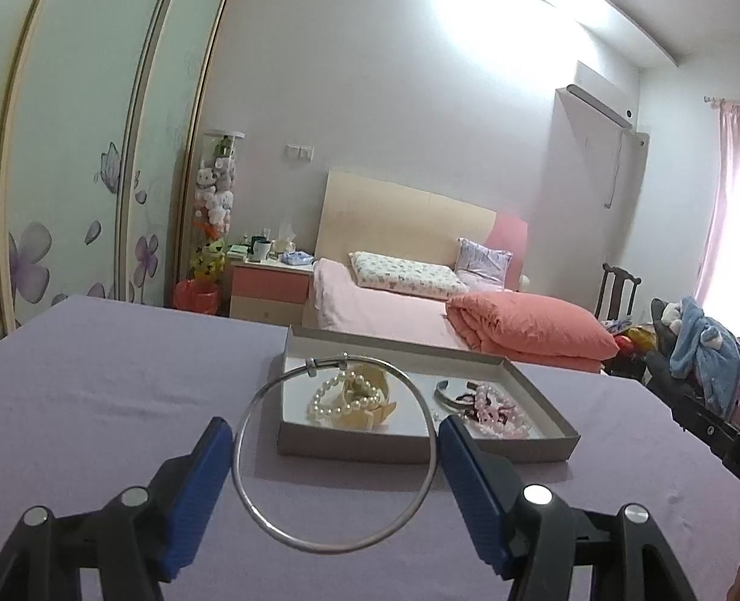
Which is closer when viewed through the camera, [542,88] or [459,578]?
[459,578]

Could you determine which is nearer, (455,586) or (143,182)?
(455,586)

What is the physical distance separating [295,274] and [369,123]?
107.7cm

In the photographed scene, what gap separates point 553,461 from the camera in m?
0.35

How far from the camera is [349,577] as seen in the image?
18.5 cm

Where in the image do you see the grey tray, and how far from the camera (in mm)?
(398, 450), 298 mm

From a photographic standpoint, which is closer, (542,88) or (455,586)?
(455,586)

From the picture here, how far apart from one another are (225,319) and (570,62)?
10.591 feet

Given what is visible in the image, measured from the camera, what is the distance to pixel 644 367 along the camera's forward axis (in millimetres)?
2068

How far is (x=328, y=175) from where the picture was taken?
218.6 centimetres

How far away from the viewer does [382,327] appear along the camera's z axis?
1489 mm

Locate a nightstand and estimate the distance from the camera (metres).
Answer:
[269,287], 2.008 metres

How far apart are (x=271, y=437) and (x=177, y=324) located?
0.843 feet

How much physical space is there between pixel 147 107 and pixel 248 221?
1.06m

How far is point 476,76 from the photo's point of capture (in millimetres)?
2174

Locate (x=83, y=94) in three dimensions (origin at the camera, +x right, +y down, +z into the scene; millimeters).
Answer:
(-861, -679, 753)

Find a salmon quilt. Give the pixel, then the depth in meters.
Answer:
[530, 330], 1.330 meters

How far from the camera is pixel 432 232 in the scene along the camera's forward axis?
2.39 metres

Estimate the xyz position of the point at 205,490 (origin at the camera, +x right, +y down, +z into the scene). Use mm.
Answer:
(-42, 49, 80)

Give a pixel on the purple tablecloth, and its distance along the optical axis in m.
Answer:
(56, 420), 0.224 m

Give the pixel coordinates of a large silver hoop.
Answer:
(277, 529)

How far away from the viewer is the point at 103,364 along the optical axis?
12.82 inches
